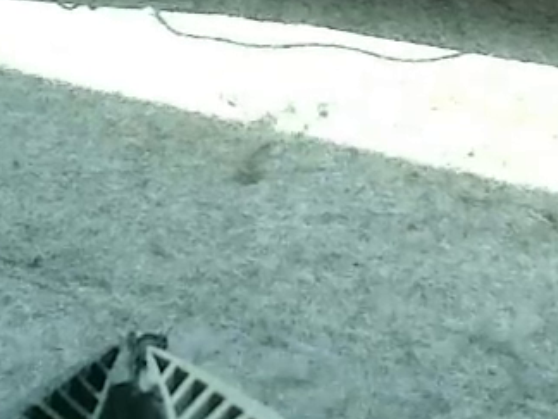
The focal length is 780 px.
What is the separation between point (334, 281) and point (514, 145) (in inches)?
4.31

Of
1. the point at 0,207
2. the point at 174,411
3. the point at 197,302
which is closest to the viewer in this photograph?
the point at 174,411

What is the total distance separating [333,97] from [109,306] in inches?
5.78

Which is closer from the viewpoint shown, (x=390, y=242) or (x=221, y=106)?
(x=390, y=242)

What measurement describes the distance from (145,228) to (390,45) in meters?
0.160

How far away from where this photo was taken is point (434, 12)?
0.406 metres

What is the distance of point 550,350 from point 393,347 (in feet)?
0.174

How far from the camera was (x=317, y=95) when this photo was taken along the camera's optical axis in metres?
0.358

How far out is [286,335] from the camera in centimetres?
27.3

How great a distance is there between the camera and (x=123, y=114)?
34.1cm

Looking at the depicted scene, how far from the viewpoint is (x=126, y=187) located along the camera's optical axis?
0.312 m

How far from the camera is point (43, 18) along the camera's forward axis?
38.3 cm

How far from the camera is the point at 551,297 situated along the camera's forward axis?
29.4 cm

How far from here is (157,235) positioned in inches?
11.71

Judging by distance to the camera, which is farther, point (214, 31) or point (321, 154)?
point (214, 31)

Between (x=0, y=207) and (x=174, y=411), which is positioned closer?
(x=174, y=411)

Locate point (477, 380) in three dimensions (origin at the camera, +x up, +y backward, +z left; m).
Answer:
(-0.057, -0.268, -0.066)

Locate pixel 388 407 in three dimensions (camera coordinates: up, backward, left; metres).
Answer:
(-0.065, -0.258, -0.035)

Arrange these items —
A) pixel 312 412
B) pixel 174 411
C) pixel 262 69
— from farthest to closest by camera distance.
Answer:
pixel 262 69 → pixel 312 412 → pixel 174 411

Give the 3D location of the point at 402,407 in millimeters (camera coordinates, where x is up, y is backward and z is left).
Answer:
(-65, -258, -40)

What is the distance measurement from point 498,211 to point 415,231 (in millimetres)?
36

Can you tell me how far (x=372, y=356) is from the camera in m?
0.270

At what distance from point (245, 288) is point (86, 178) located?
8.5 centimetres
